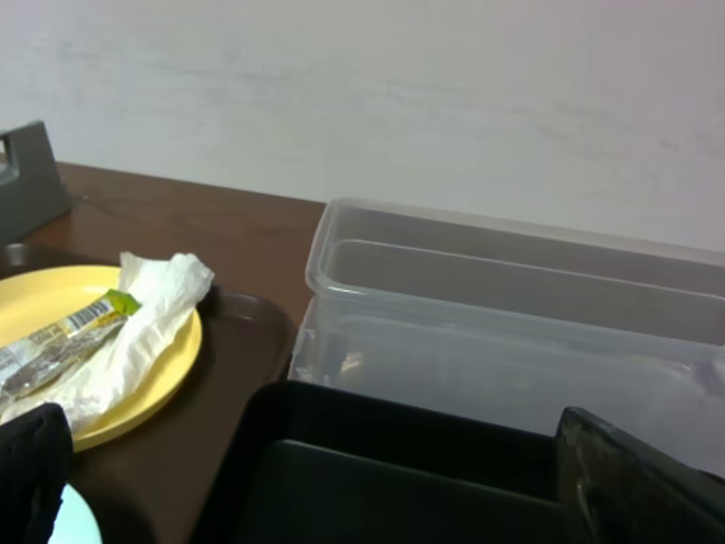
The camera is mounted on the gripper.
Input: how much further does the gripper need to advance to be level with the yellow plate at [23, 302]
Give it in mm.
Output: It's 258 millimeters.
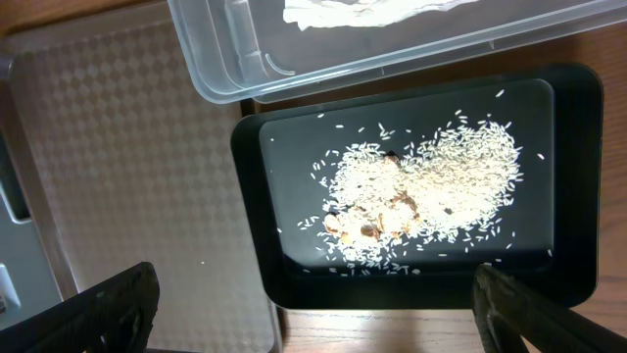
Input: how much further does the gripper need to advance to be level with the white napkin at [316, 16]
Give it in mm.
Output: It's 202 millimeters.
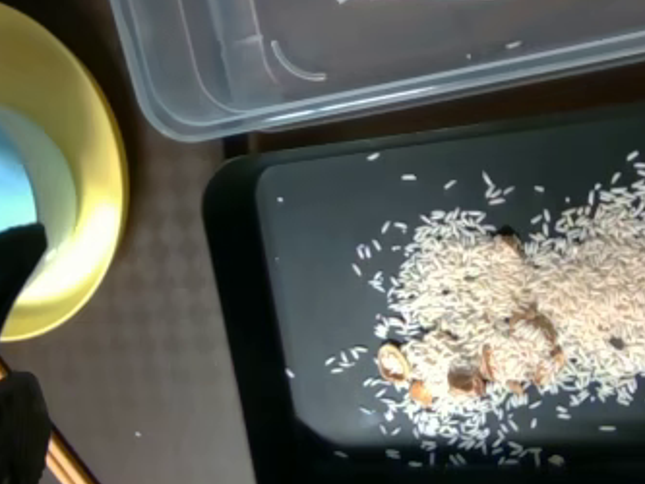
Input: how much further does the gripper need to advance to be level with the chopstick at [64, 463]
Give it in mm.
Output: It's 204 millimeters.
